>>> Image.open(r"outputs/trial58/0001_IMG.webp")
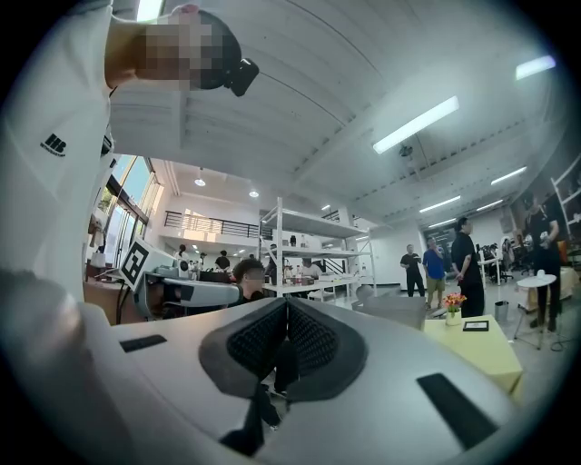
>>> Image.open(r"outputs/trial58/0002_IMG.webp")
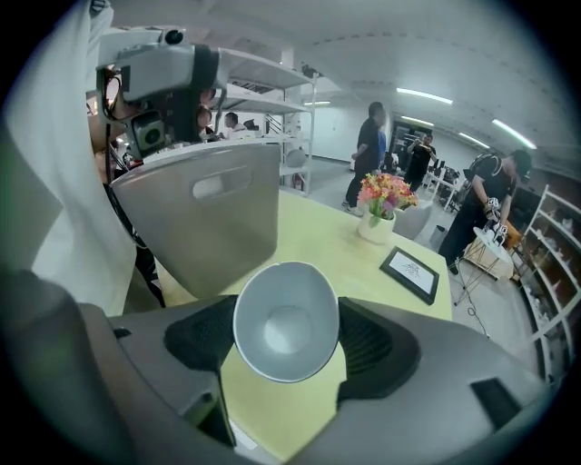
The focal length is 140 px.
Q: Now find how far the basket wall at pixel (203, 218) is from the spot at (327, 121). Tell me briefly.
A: 6.63m or so.
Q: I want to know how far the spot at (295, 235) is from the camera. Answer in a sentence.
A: The depth is 0.39m.
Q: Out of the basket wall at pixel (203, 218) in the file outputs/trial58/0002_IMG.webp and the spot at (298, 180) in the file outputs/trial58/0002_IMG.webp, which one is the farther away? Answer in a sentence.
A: The more distant is the spot at (298, 180) in the file outputs/trial58/0002_IMG.webp.
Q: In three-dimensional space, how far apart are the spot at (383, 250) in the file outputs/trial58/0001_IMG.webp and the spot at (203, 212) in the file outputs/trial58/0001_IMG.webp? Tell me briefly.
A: Close to 9.66m.
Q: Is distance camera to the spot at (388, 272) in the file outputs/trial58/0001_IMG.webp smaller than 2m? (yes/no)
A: No.
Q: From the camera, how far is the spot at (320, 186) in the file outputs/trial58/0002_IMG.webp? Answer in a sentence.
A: Its depth is about 3.47m.
